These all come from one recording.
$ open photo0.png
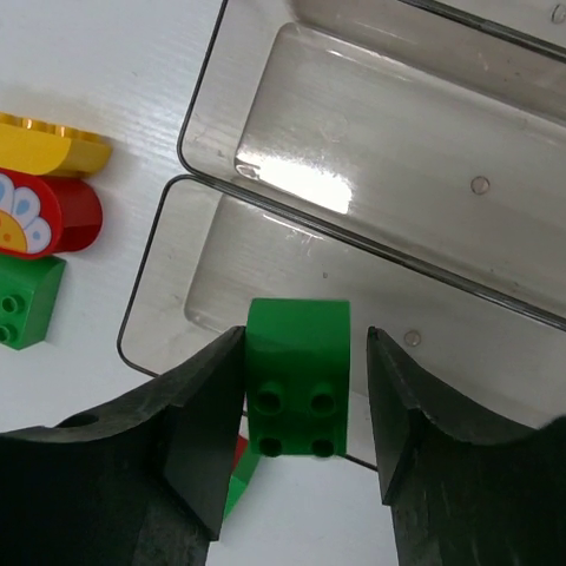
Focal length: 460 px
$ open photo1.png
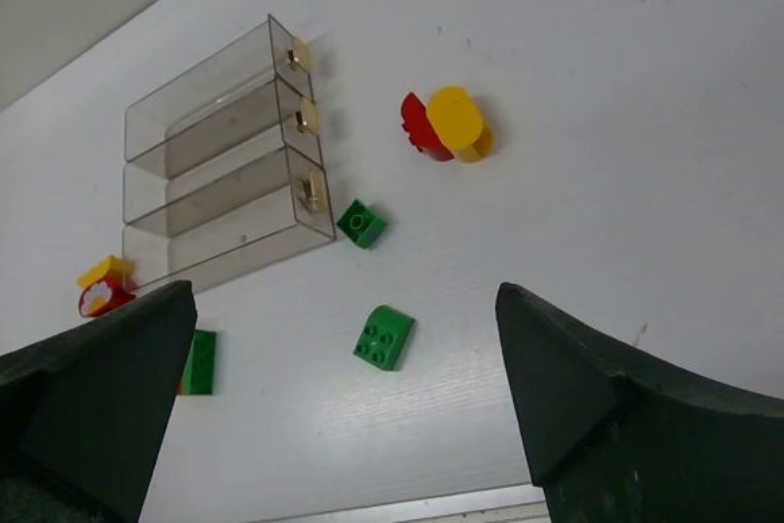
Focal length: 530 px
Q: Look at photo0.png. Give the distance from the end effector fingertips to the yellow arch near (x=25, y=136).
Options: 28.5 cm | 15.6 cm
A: 15.6 cm
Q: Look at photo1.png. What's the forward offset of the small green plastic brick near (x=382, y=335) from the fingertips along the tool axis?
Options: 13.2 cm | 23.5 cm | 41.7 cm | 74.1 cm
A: 13.2 cm
